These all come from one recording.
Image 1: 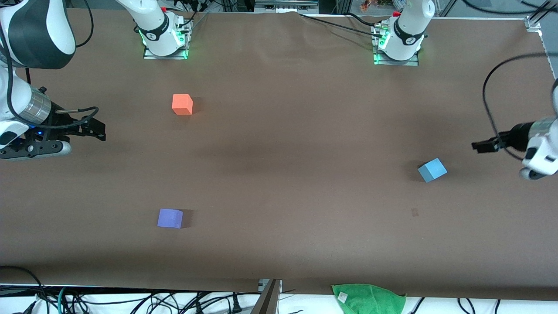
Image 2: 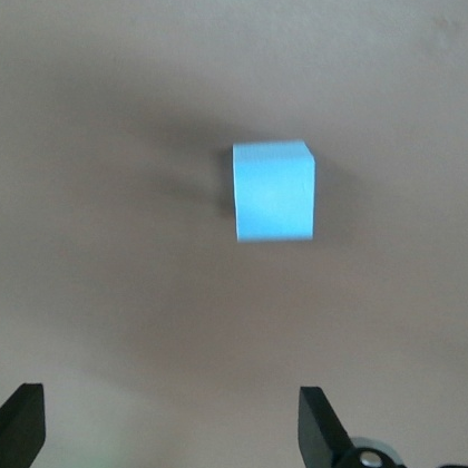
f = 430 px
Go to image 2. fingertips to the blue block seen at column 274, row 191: 0.19m
